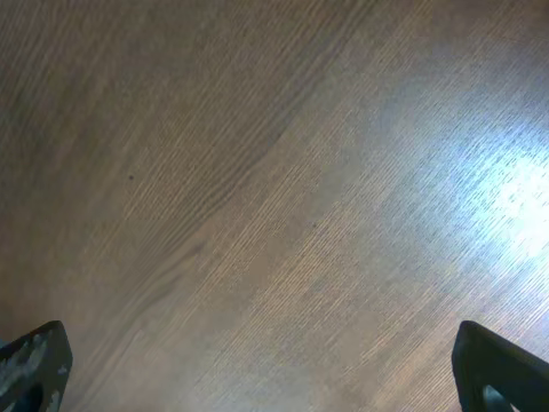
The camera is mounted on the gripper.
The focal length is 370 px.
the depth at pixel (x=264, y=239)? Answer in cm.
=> 31.8 centimetres.
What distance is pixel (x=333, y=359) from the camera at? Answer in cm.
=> 35.0 centimetres.
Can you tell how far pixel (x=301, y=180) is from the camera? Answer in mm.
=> 304 millimetres.
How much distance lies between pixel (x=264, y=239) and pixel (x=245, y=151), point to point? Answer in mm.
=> 77 millimetres.
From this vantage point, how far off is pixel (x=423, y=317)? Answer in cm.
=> 33.8 centimetres.
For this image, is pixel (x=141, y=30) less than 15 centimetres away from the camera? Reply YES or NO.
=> NO.
